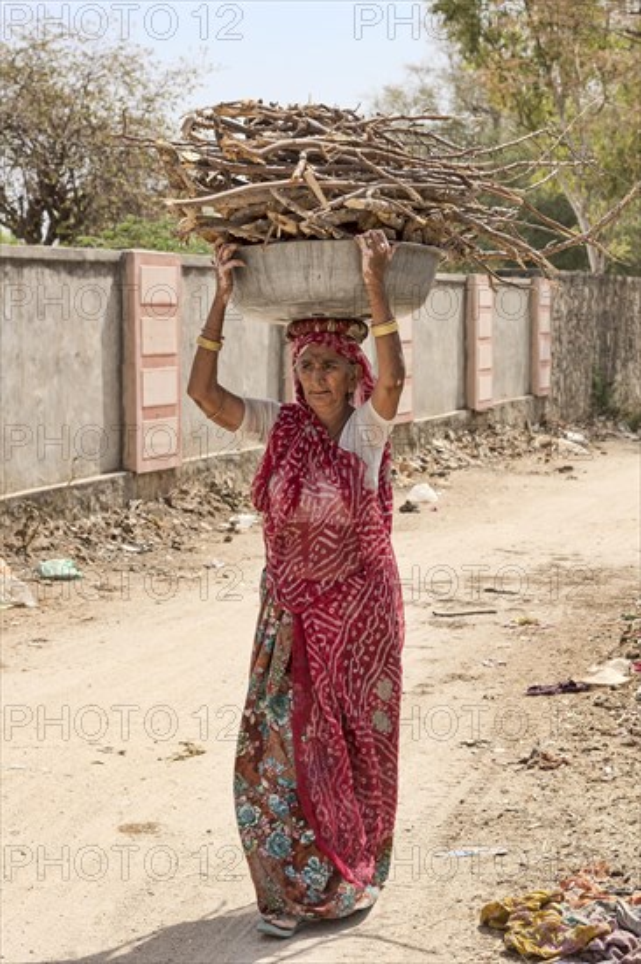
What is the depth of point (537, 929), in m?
4.242
